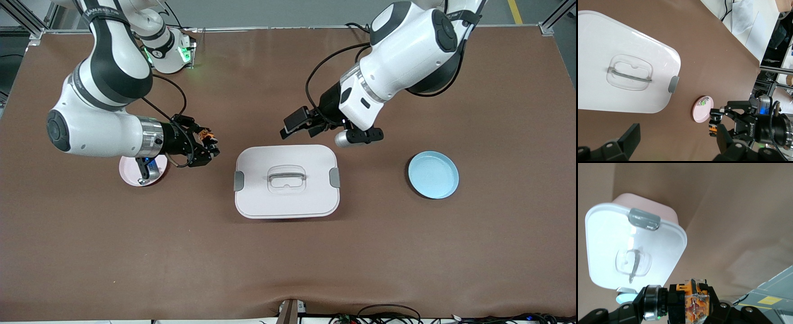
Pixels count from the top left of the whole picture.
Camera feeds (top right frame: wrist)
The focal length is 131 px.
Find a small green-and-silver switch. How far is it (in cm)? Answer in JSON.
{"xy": [704, 102], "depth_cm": 82.2}
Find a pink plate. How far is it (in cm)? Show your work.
Position in the image: (699, 112)
Endpoints: (697, 122), (707, 96)
Apparent span = √((707 - 697)² + (122 - 96)²) = 28 px
Physical span ≈ 18.0 cm
Distance from the camera = focal length · physical span / apparent span = 131 · 18.0 / 28 = 84.2 cm
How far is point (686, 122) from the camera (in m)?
0.795
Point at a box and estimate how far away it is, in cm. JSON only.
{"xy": [598, 36], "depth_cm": 30.4}
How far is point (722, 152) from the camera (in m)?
0.123
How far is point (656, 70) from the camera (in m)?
0.418
